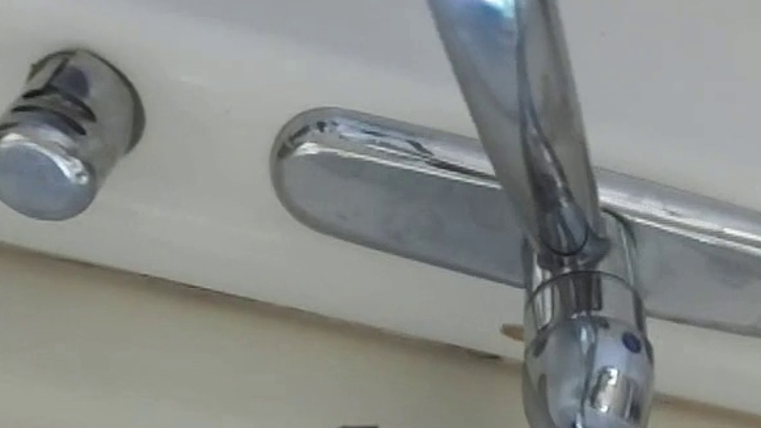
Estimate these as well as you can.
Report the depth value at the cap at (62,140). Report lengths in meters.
The cap at (62,140) sits about 0.340 m away.
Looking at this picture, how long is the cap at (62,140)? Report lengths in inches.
I'd say 2.7 in.
